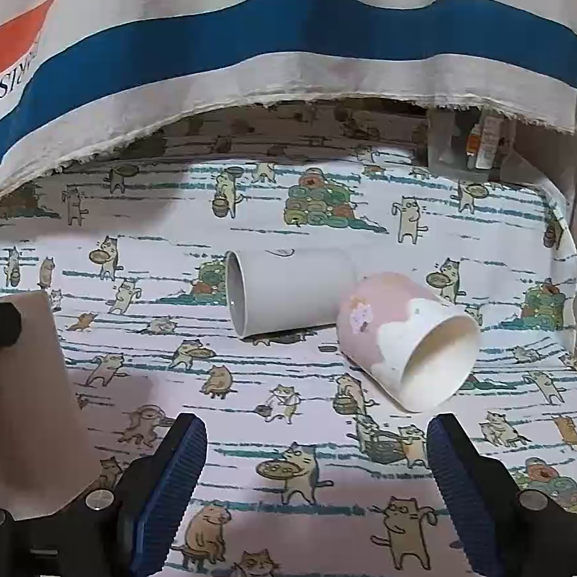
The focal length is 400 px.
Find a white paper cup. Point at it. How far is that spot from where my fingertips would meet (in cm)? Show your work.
Where the fingertips would meet: pixel (320, 425), depth: about 12.9 cm
White paper cup: pixel (290, 288), depth: about 34.7 cm
Ahead = object depth - fingertip depth = 34.7 - 12.9 = 21.8 cm
Right of the fingertips: about -2.5 cm
Down from the fingertips: about -6.0 cm
Straight-line distance = sqrt(ahead^2 + right^2 + down^2) = sqrt(21.8^2 + (-2.5)^2 + (-6.0)^2) = 22.7 cm
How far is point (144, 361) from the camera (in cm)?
32.5
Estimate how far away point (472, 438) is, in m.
0.27
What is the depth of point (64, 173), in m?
0.40
